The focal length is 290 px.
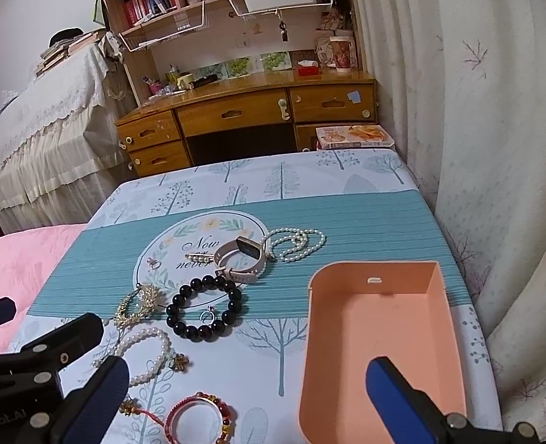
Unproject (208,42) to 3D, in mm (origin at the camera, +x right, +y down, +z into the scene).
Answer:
(-337, -1070, 1434)

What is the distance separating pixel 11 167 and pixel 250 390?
215.9cm

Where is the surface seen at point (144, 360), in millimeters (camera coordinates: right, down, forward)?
(-141, 147, 268)

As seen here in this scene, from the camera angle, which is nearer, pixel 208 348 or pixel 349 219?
pixel 208 348

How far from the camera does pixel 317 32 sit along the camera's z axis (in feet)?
4.28

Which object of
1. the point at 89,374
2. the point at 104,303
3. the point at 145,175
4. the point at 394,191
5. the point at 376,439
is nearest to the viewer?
the point at 376,439

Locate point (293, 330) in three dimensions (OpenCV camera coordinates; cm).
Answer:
(2.1, 10.8, 27.7)

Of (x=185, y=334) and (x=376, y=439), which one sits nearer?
(x=376, y=439)

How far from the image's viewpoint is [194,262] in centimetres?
38.5

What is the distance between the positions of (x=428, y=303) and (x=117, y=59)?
170.7 cm

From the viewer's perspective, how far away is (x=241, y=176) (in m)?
0.57

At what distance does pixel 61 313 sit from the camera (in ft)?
1.13

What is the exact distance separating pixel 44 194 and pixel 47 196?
3.1cm

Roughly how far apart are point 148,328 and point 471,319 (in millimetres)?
369

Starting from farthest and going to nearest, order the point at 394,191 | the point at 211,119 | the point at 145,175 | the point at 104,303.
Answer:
the point at 145,175
the point at 211,119
the point at 394,191
the point at 104,303

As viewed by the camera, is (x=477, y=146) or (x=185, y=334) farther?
(x=477, y=146)

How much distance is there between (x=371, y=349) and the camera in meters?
0.24

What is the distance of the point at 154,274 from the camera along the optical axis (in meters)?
0.38

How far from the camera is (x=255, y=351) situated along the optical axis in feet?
0.86

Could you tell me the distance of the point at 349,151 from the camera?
0.59 meters

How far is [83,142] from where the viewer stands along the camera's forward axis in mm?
1203

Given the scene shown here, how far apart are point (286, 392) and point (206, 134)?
1.20 meters

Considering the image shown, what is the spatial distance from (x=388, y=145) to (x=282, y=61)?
3.111 ft
